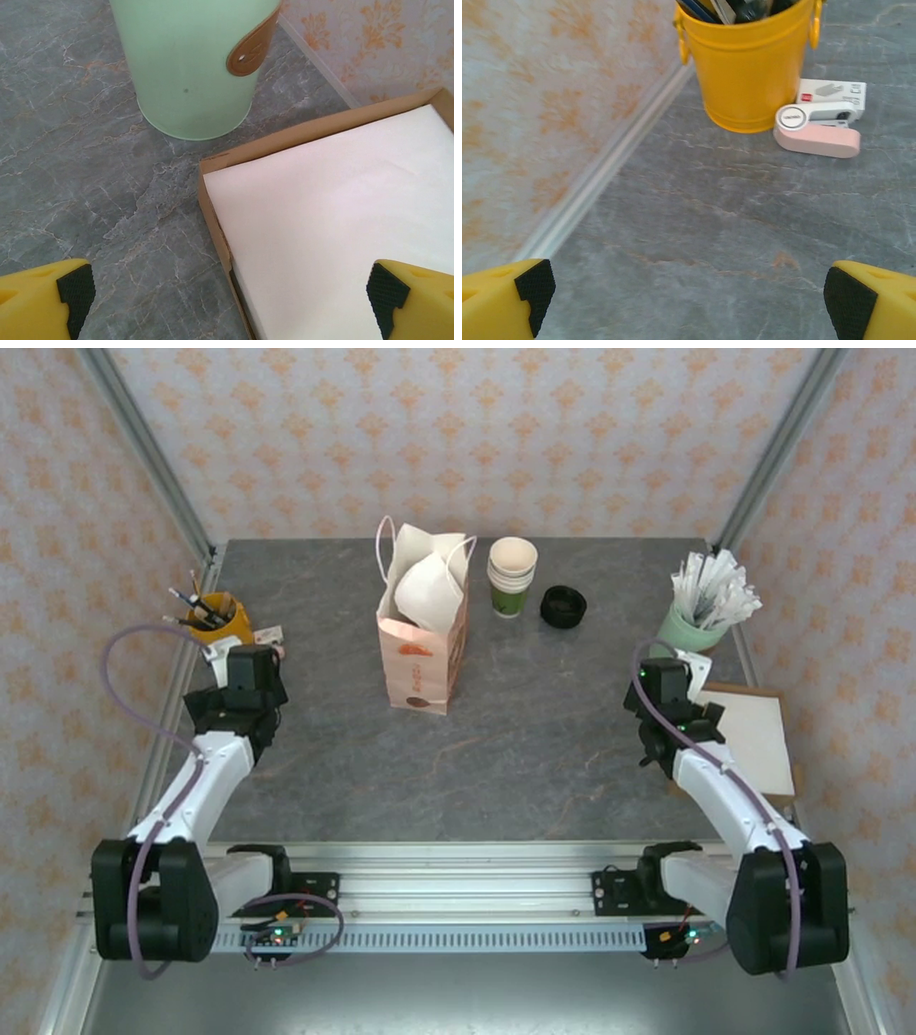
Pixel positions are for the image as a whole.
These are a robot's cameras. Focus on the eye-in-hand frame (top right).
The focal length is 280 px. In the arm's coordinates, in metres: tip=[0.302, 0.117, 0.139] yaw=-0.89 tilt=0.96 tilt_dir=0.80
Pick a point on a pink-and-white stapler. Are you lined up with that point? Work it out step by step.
Pink-and-white stapler: pixel (817, 131)
Spot straight below the gripper: (721, 300)
Gap right in the image: about 0.087 m
Gap up in the image: about 0.120 m
Image right, in the arm's axes = (cos(yaw), sin(yaw)) = (cos(-0.89), sin(-0.89)) = (0.629, -0.777)
Image up, in the arm's axes = (-sin(yaw), cos(yaw)) = (0.777, 0.629)
Move = gap right * image right + gap up * image up = 0.087 * (0.629, -0.777) + 0.120 * (0.777, 0.629) = (0.148, 0.008) m
Target = tip + move = (0.302, 0.117) + (0.148, 0.008) = (0.450, 0.125) m
Length of the move = sqrt(0.148^2 + 0.008^2) = 0.148 m
Lined up (within 0.02 m)? 0.148 >= 0.02, so no
